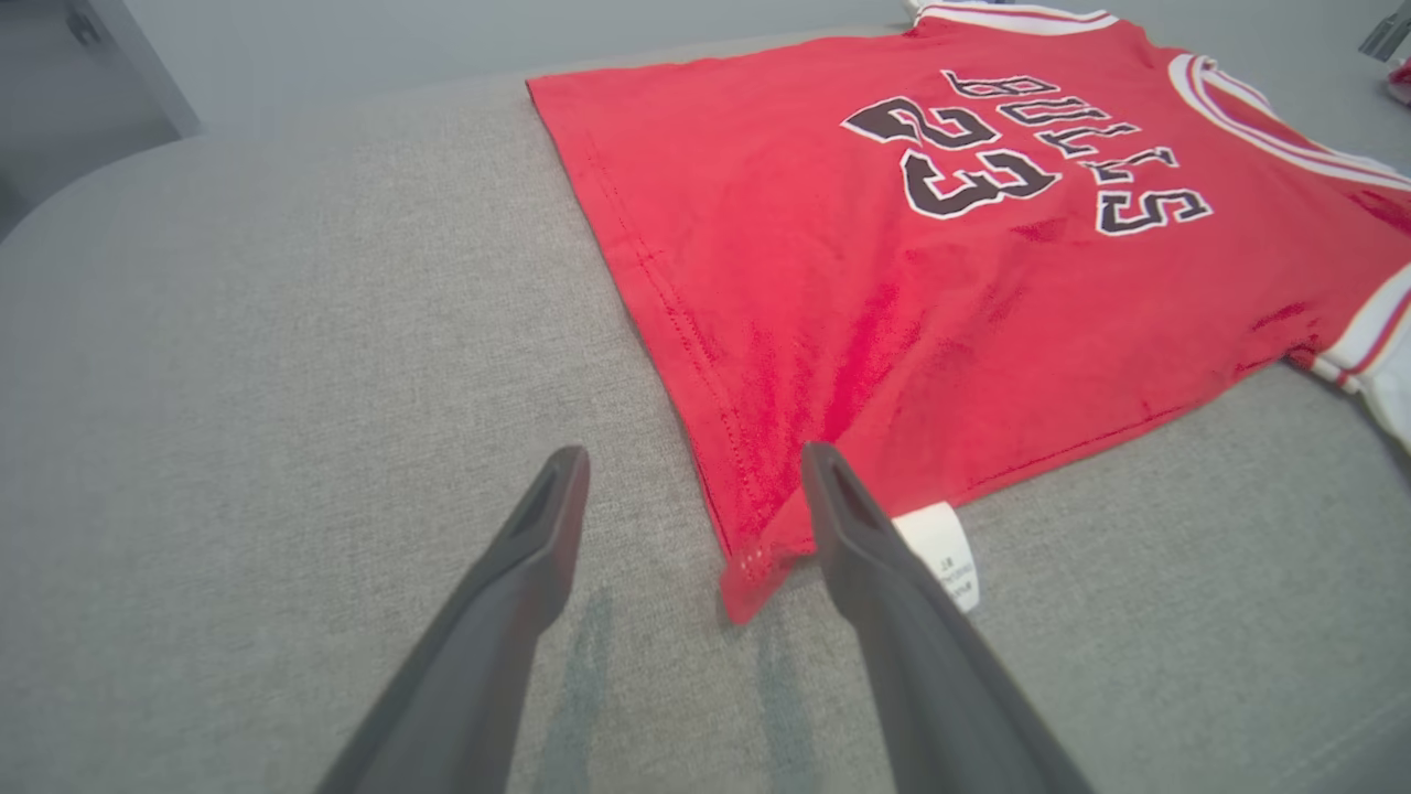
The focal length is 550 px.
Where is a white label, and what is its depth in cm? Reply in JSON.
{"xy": [928, 527], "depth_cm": 15.4}
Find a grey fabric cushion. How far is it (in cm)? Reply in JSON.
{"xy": [315, 329], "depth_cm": 20.3}
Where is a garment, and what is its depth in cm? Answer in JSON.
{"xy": [972, 229], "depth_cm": 22.2}
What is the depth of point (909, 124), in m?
0.273
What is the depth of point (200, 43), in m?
0.506
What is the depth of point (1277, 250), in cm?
22.3
